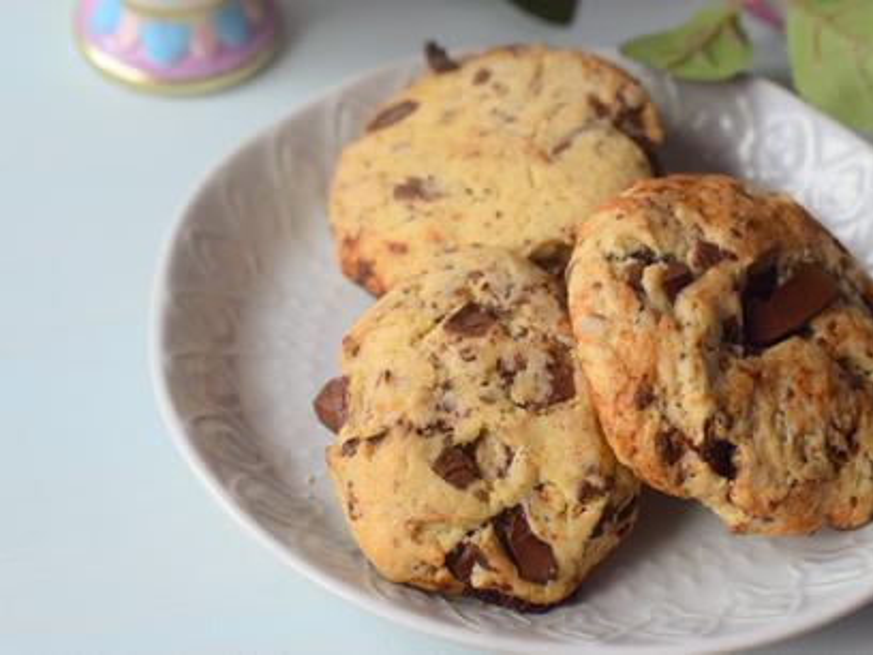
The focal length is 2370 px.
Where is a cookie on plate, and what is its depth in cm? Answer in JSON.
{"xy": [473, 435], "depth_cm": 45.0}
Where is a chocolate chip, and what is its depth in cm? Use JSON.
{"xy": [788, 305], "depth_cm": 46.8}
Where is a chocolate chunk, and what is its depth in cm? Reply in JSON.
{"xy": [512, 600], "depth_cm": 45.2}
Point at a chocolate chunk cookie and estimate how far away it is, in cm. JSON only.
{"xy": [741, 356], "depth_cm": 45.6}
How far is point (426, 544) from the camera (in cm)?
44.8
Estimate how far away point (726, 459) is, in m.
0.447
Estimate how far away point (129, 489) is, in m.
0.496
